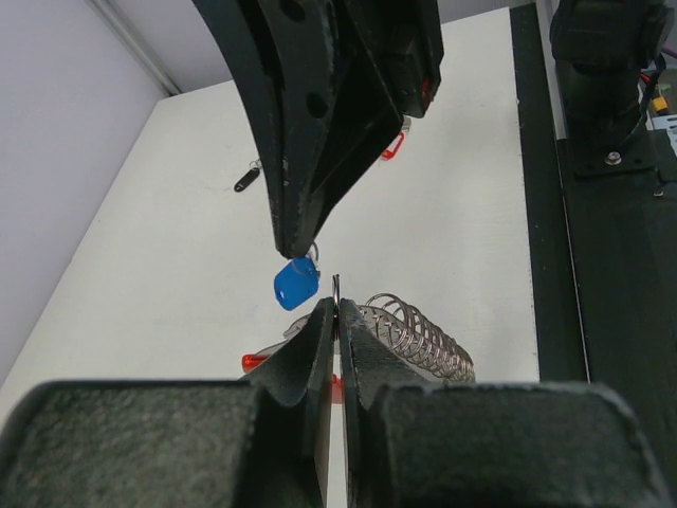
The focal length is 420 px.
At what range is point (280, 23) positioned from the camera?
4.68 inches

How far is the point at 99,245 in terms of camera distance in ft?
2.22

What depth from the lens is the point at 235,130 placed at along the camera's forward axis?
0.70 metres

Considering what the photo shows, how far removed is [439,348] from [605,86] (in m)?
0.36

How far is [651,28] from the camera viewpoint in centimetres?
33.9

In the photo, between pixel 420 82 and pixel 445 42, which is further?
pixel 445 42

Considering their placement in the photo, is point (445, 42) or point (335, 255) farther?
point (445, 42)

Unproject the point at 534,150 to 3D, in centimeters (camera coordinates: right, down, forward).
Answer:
(21.9, -12.4, 46.5)

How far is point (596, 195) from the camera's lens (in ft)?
1.33

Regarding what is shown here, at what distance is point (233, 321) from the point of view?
0.49 meters

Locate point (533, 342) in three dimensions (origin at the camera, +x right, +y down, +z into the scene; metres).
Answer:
(0.169, 0.072, 0.361)

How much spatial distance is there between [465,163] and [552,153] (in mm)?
93

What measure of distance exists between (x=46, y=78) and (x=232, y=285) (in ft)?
1.62

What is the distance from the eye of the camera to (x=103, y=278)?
2.056 ft

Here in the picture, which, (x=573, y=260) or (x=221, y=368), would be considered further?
(x=221, y=368)

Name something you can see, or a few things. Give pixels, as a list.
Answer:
- blue key (296,284)

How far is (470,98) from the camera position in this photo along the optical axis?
1.774 feet

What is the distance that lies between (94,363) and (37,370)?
0.11 metres
